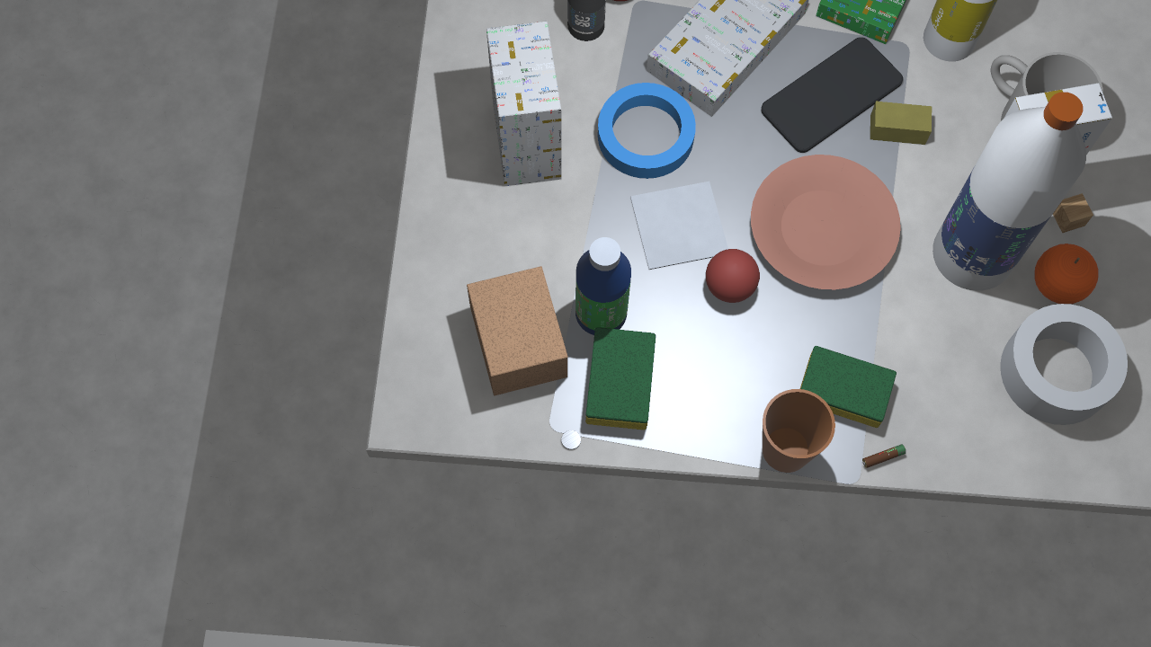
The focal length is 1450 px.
Question: Compute the depth of the plate at <825, 222> in camera coordinates. No need to be exact.
Answer: 1.6 m

Question: If you measured straight from the box at <525, 102> to the tile at <679, 225> with a ruler, what would you get? No need to be exact.
Answer: 0.2 m

Question: distance from camera to the box at <525, 102>? No need to be exact.
Answer: 1.5 m

